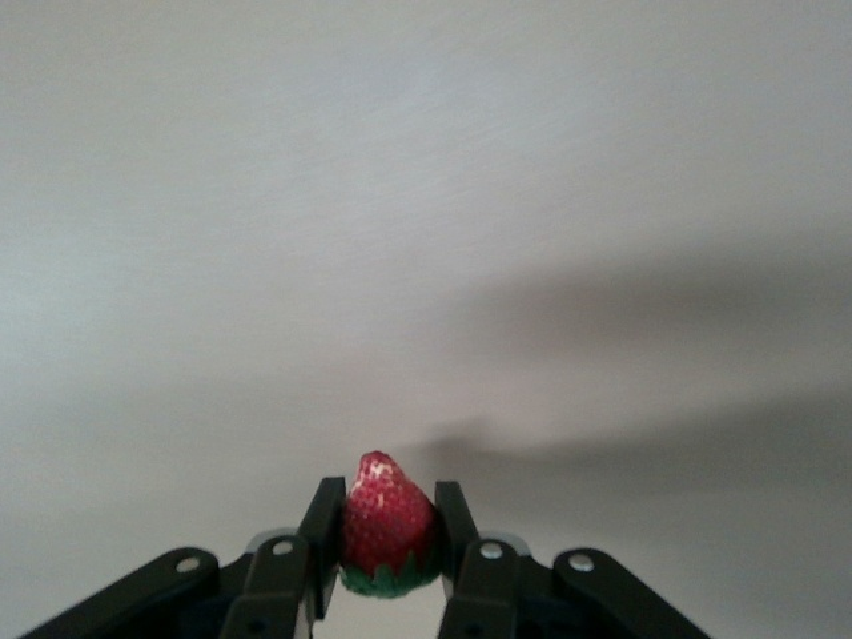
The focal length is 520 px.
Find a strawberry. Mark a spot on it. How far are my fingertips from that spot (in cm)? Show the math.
Where the fingertips would meet: pixel (395, 509), depth ≈ 16.4 cm
Strawberry: pixel (389, 559), depth ≈ 13.1 cm
Forward = object depth - fingertip depth = 13.1 - 16.4 = -3.3 cm
Right of the fingertips ≈ 0.1 cm
Down from the fingertips ≈ 0.1 cm
Distance = √(forward² + right² + down²) = √((-3.3)² + 0.1² + 0.1²) = 3.3 cm
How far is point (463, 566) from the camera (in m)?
0.110
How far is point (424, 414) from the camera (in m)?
0.197
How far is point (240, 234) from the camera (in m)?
0.203
